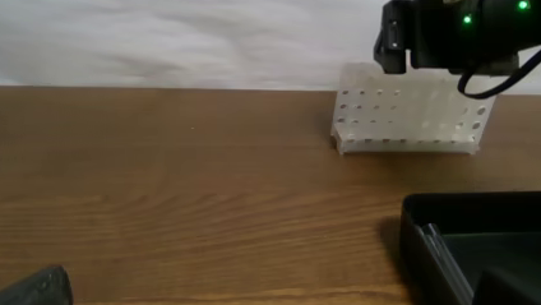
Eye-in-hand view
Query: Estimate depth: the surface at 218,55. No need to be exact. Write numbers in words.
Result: sixty centimetres
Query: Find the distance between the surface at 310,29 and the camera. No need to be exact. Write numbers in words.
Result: sixty centimetres
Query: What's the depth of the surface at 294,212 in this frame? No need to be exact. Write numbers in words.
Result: thirty-nine centimetres
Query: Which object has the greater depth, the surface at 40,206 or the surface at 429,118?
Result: the surface at 429,118
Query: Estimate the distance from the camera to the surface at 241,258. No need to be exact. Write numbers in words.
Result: thirty-four centimetres
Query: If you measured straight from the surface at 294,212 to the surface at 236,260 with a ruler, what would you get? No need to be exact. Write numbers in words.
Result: eight centimetres
